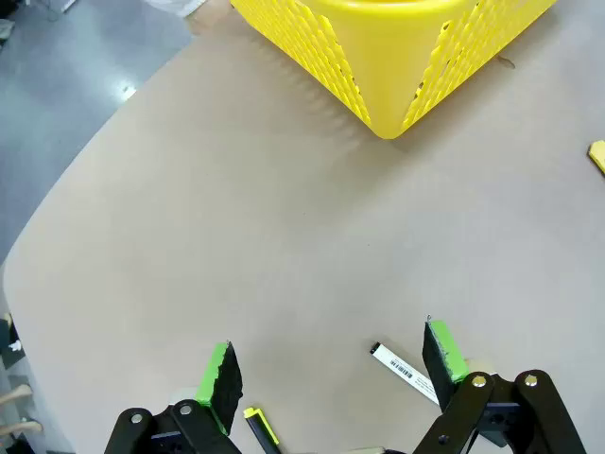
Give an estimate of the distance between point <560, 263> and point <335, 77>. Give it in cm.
Point <560, 263> and point <335, 77> are 21.2 cm apart.
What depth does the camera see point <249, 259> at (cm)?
Point <249, 259> has a depth from the camera of 25.9 cm.
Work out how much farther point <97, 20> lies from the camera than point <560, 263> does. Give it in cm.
The depth of point <97, 20> exceeds that of point <560, 263> by 147.8 cm.
